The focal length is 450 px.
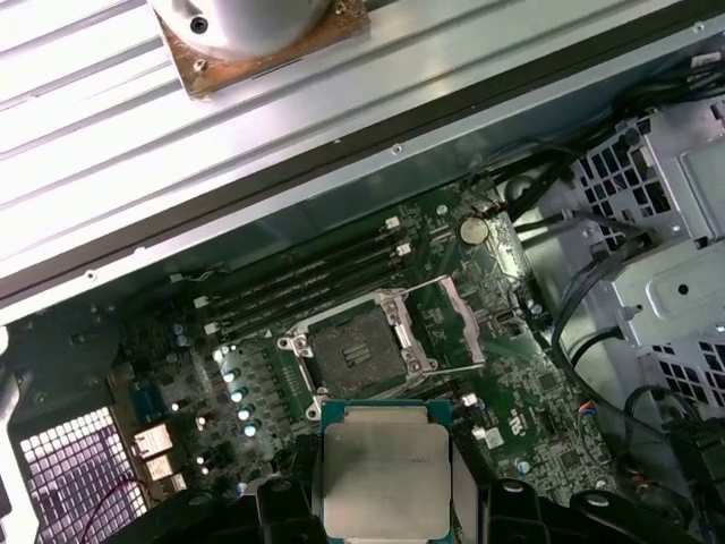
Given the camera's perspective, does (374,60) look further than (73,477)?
Yes

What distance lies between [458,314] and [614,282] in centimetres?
11.0

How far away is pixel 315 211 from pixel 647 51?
6.80 inches

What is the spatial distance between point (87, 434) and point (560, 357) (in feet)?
1.023

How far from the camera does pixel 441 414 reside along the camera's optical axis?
6.37 inches

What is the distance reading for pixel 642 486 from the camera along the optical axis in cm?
31.6

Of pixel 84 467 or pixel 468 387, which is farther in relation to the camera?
pixel 468 387

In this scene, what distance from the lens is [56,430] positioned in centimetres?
24.4

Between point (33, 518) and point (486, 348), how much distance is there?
27.7 cm

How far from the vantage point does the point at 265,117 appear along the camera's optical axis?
14.17 inches

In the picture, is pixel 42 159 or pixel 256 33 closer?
pixel 256 33

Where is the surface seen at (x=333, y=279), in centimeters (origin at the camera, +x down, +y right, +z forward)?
(0.2, -1.9, 33.1)

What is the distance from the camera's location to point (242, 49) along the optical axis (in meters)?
0.341

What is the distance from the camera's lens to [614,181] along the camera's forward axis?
0.301 meters

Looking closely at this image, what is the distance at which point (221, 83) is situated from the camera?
35.3 centimetres

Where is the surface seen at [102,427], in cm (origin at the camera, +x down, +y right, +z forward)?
(9.5, -16.3, 28.1)

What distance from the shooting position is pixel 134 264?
0.608 ft
